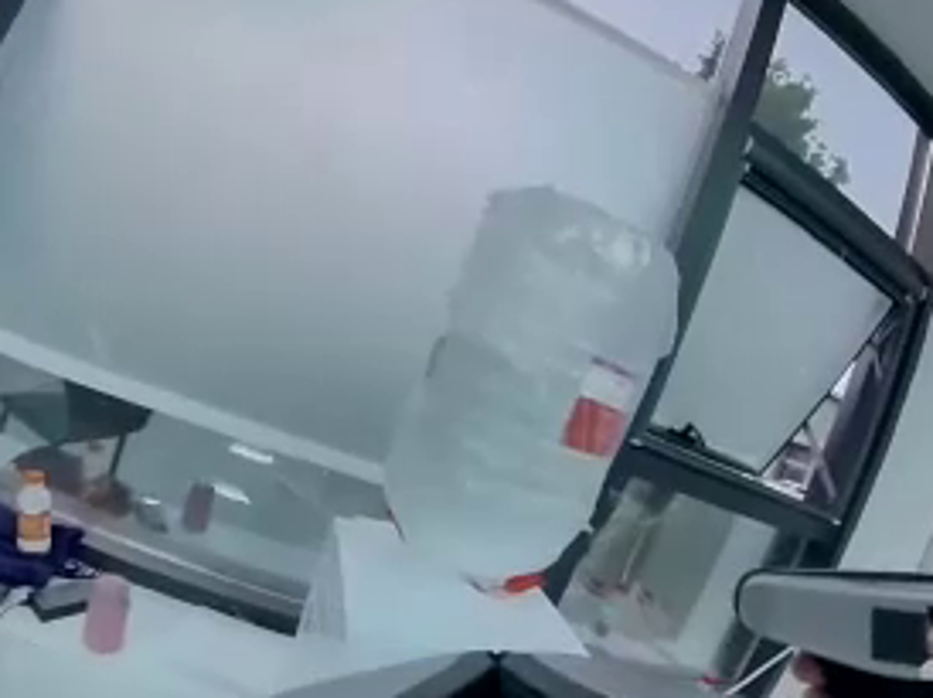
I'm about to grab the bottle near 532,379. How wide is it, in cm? 22.9 cm.
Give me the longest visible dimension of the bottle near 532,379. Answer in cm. 42.7 cm.
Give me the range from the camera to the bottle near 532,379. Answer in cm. 51.2 cm.
